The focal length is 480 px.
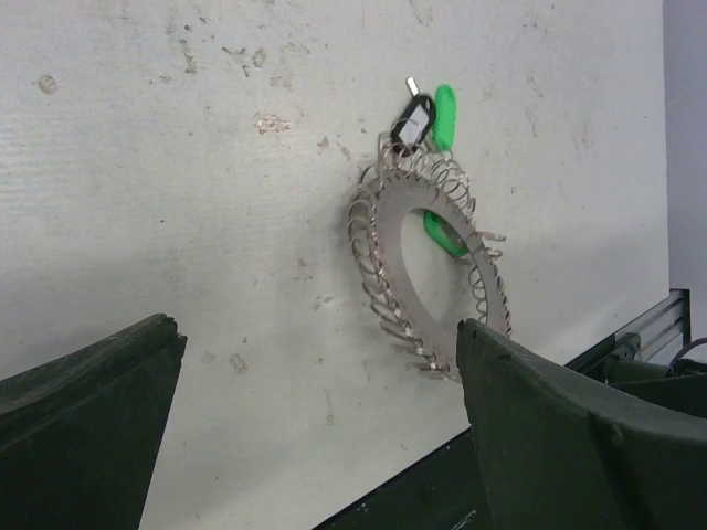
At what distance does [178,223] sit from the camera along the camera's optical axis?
0.213 meters

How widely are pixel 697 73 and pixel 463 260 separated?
56.6 cm

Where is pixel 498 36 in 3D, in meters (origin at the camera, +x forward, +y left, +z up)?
(0.386, -0.115, 0.181)

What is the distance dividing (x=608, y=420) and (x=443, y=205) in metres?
0.265

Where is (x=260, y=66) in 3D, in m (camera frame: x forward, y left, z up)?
(0.240, 0.047, 0.100)

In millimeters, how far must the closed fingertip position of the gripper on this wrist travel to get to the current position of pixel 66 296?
107

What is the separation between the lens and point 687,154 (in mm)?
696

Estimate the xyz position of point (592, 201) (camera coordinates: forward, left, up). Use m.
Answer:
(0.512, -0.251, 0.067)

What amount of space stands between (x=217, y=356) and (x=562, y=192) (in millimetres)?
374

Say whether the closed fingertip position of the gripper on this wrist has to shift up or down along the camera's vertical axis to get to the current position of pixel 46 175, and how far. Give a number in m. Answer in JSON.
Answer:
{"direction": "up", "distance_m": 0.053}

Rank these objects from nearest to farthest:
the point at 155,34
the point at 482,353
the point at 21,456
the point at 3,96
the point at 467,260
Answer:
the point at 21,456 < the point at 482,353 < the point at 3,96 < the point at 155,34 < the point at 467,260

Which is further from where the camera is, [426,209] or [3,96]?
[426,209]

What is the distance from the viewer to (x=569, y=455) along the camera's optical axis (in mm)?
78

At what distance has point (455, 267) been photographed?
1.155 ft

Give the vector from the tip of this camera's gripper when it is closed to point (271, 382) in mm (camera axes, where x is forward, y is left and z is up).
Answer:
(99, 31, -43)

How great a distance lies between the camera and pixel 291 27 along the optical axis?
25.2cm

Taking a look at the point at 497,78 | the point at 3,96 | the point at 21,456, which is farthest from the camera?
the point at 497,78

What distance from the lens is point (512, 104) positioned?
40.1 centimetres

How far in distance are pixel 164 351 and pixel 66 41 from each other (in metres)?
0.136

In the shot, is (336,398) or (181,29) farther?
(336,398)

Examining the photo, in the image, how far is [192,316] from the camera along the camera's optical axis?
21.8 centimetres

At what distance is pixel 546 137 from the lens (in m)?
0.441

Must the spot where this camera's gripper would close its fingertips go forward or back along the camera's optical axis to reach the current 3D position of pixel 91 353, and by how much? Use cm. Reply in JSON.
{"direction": "back", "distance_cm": 4.5}

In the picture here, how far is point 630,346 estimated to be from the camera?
576 millimetres

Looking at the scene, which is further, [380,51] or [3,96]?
[380,51]

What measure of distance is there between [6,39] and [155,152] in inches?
2.53

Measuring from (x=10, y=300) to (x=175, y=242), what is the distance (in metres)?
0.067
